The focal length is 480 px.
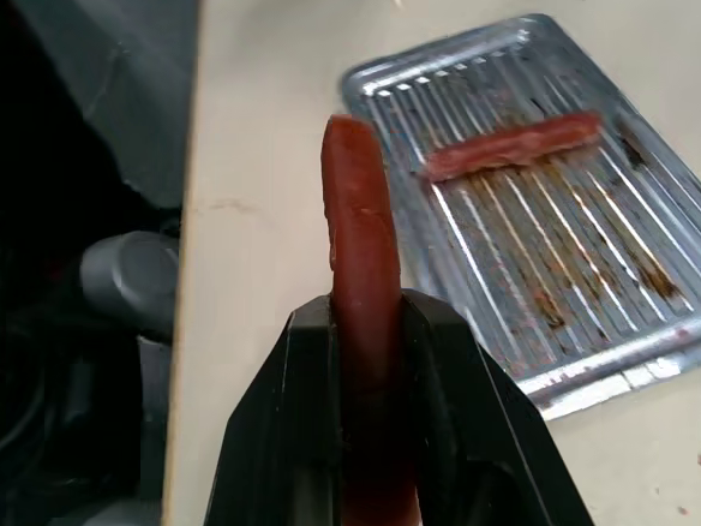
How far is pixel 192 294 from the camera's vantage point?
0.905 feet

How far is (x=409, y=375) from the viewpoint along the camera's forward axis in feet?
0.26

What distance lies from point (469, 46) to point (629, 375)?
0.691 ft

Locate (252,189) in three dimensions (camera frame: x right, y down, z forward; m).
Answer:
(-0.063, -0.047, 0.303)

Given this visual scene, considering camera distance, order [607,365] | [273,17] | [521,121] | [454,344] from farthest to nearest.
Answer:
[273,17] → [521,121] → [607,365] → [454,344]

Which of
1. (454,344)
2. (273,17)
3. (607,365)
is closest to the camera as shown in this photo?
(454,344)

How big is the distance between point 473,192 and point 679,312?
0.11 metres

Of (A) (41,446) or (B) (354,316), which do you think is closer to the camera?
(B) (354,316)

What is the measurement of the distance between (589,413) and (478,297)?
7.0 centimetres

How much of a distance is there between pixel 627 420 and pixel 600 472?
0.082 feet

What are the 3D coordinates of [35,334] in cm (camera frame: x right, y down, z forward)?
(-22.5, 5.1, 33.3)

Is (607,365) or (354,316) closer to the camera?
(354,316)

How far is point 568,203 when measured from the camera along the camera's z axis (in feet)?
0.79

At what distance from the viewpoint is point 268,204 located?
0.968ft

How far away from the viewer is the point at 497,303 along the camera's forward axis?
23.0 cm

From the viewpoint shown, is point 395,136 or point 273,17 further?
point 273,17

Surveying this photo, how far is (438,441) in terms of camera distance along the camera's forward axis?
6.3cm

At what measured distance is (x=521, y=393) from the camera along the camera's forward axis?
0.07 m

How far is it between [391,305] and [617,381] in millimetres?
170

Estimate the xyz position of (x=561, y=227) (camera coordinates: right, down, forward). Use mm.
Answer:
(104, -17, 237)

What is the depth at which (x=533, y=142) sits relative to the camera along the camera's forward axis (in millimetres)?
242

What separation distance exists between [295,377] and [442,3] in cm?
34.5

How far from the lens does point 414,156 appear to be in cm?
27.1
